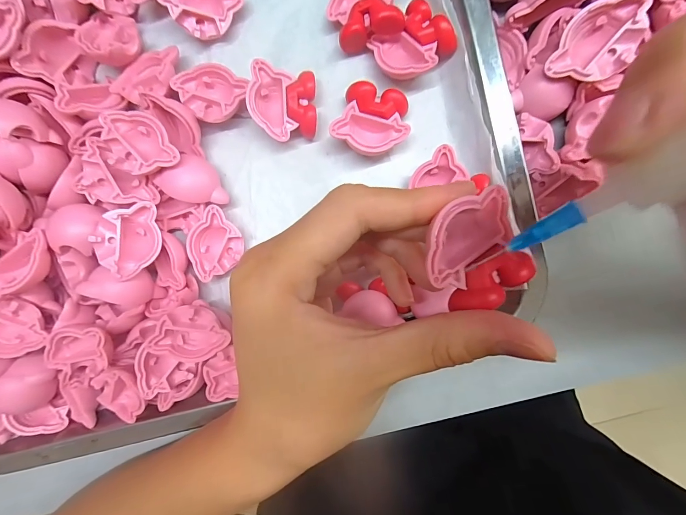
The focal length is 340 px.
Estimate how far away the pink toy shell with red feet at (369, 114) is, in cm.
17.3
